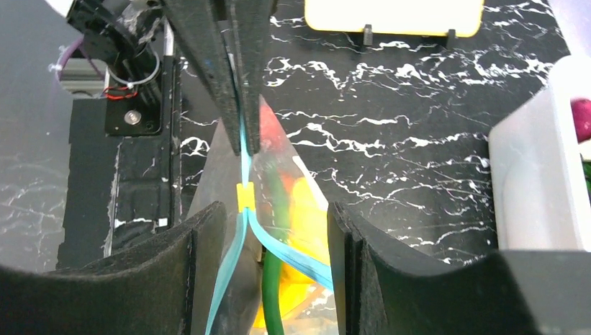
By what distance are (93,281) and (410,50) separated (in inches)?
22.39

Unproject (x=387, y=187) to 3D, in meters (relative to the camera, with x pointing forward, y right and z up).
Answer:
(0.435, 0.128, -0.028)

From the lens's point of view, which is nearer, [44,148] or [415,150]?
[44,148]

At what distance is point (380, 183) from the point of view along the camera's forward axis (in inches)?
17.14

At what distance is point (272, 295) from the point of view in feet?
0.612

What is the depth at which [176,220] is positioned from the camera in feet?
1.245

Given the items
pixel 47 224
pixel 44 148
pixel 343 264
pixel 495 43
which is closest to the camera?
pixel 343 264

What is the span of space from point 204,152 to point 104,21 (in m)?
0.177

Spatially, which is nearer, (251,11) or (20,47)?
(251,11)

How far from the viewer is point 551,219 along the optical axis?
339 millimetres

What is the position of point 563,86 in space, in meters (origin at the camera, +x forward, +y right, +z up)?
(0.354, 0.304, 0.092)

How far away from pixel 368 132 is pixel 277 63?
0.172 meters

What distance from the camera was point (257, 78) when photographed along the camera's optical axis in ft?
0.453

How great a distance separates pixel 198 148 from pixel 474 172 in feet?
1.316

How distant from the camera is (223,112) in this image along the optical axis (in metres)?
0.145

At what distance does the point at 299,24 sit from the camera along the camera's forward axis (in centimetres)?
50.4

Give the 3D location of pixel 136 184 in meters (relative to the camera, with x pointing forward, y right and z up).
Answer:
(0.385, -0.198, -0.021)

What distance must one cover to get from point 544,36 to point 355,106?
0.425 metres

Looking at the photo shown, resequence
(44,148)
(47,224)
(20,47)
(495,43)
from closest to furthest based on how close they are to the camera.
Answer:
(47,224) → (44,148) → (20,47) → (495,43)

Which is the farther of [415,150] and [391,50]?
[391,50]

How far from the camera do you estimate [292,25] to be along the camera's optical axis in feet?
1.644

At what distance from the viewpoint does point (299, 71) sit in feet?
1.558

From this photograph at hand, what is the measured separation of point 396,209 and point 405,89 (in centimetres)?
19.6
